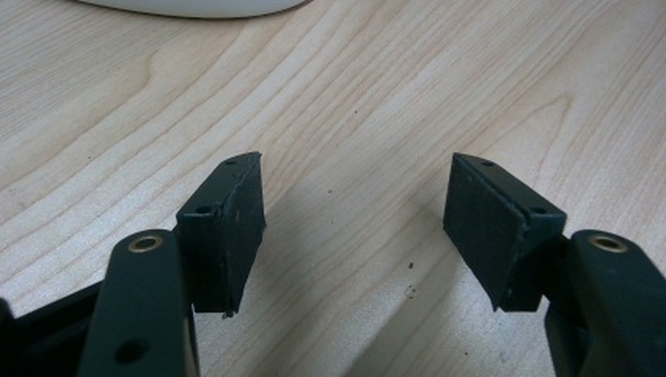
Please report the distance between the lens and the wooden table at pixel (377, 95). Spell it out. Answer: five inches
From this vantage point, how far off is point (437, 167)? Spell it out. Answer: five inches
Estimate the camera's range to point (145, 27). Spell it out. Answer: six inches
